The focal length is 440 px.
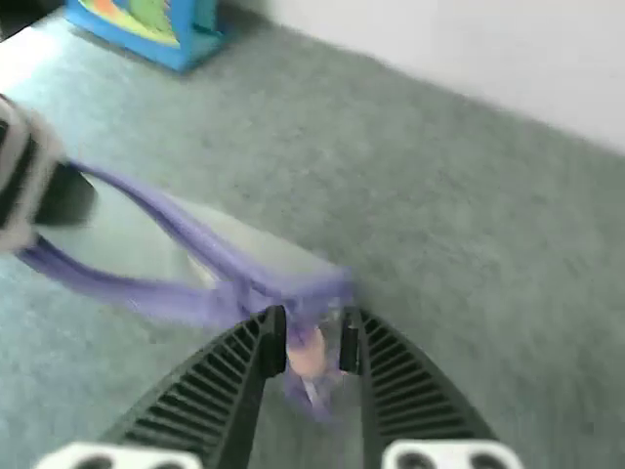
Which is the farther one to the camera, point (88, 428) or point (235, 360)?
point (88, 428)

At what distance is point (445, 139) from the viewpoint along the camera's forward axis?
420 millimetres

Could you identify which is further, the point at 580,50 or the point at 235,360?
the point at 580,50

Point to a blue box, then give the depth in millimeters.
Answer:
(146, 23), 475 millimeters

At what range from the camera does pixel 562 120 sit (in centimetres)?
40.6

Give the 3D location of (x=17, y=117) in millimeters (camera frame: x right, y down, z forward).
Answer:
(-93, -36, 134)

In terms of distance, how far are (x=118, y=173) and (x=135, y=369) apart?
19.0cm

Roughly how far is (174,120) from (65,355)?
0.789 feet

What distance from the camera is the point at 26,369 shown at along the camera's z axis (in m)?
0.325

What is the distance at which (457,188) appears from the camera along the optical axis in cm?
39.0

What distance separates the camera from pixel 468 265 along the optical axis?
35.2cm

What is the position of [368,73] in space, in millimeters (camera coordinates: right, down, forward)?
(50, -171, 469)

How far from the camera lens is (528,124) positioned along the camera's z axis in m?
0.423

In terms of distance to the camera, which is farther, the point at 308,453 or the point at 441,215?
the point at 441,215

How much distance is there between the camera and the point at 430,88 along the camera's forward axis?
455 millimetres

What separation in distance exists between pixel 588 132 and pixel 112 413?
0.453m

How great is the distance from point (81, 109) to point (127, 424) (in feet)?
1.528

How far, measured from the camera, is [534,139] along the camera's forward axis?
0.414 meters
